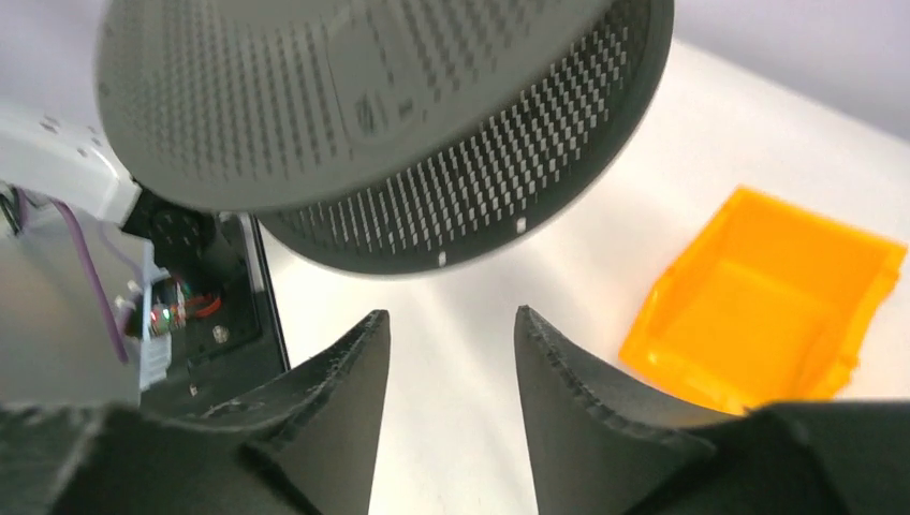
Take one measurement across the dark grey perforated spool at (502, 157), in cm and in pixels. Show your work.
Actual span ≈ 13.8 cm
Opposite edges: (326, 263), (664, 61)
Span in the image = √((664 − 326)² + (263 − 61)²) = 394 px
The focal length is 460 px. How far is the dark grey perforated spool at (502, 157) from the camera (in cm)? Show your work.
Distance from the camera = focal length × actual span / span in the image = 460 × 13.8 / 394 = 16.1 cm
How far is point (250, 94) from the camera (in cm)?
13.1
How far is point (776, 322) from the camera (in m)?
0.387
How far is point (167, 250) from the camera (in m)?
0.441
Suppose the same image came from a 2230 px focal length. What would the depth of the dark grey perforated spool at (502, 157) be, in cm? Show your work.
Distance from the camera = focal length × actual span / span in the image = 2230 × 13.8 / 394 = 78.1 cm
